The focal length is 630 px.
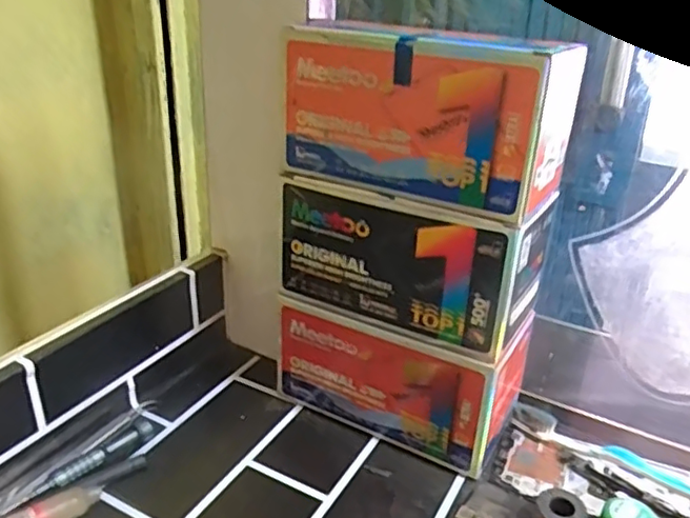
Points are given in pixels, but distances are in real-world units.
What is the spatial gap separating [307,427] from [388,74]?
0.905 feet

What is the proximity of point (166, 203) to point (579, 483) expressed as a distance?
66.7 centimetres

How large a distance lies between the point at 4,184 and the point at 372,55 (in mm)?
611

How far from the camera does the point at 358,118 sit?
0.405 metres

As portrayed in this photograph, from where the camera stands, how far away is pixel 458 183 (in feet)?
1.265

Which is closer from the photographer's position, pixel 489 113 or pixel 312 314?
pixel 489 113

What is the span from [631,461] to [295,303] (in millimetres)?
267

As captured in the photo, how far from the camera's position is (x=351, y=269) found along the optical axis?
17.44 inches

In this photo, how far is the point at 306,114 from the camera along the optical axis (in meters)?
0.425

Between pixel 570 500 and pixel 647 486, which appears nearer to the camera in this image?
pixel 570 500

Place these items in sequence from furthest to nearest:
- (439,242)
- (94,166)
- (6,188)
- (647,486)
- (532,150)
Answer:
(94,166) > (6,188) > (647,486) > (439,242) > (532,150)

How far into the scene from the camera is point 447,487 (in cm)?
44.5

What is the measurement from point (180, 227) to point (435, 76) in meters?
0.651

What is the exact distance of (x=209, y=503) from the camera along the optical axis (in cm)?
42.7

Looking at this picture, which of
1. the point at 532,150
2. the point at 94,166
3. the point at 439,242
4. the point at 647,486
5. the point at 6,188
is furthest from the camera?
the point at 94,166

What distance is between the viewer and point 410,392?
45.8 centimetres

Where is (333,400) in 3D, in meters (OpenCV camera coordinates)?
(-0.009, 0.111, 0.494)

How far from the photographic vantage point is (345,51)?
39.8cm

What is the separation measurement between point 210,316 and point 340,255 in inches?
6.81

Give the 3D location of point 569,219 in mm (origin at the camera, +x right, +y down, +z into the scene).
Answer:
(174, -31, 488)

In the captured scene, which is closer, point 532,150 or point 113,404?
point 532,150

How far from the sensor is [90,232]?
945mm

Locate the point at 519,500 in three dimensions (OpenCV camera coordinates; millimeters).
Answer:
(119, 165, 431)
